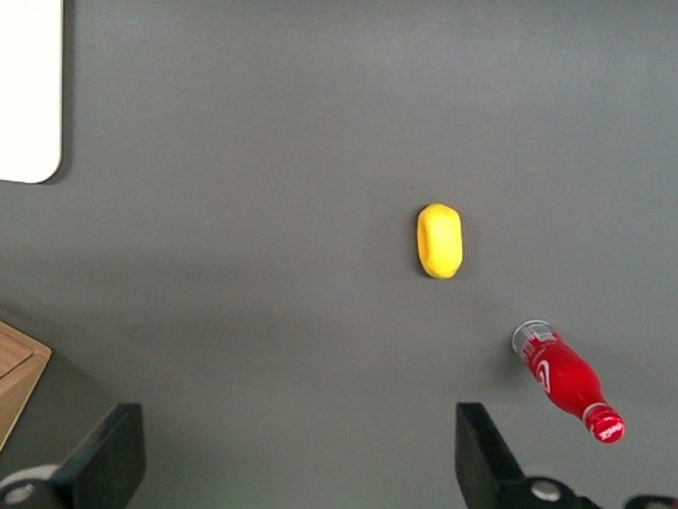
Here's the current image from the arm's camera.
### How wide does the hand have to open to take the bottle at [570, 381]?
roughly 50 mm

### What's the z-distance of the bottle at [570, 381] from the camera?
roughly 497 mm

